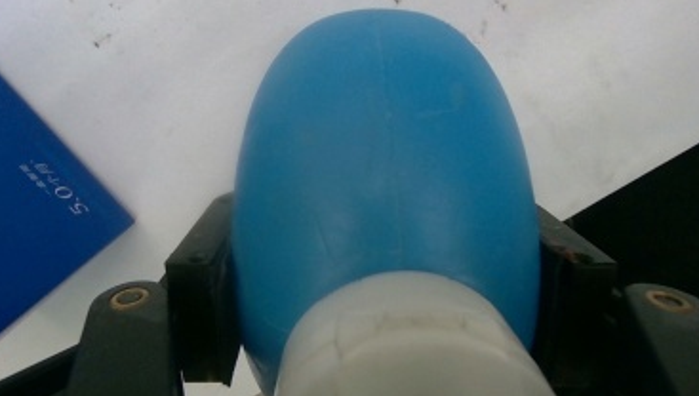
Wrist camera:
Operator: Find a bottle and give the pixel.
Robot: (383,170)
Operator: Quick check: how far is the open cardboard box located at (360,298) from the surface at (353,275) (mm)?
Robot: open cardboard box not found
